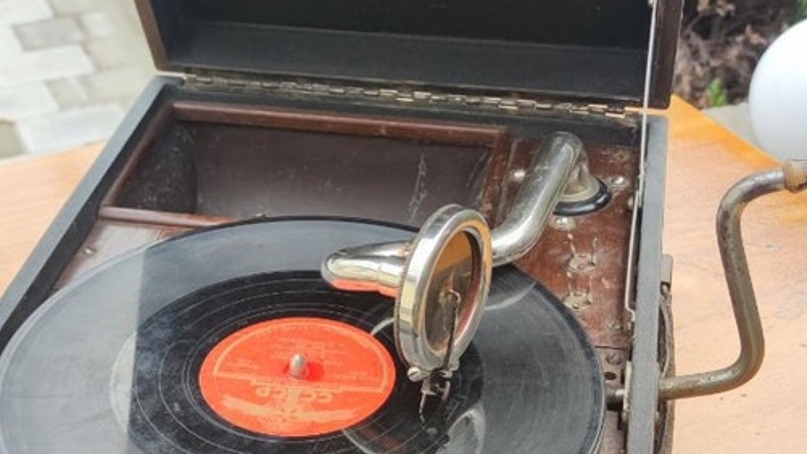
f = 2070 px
### Let me know the length of the red record label.
Best guess, 82 mm.

### From end to end, how long is the piano hinge?
I'd say 236 mm.

### Farther one, the piano hinge or the red record label?
The piano hinge, it's more distant.

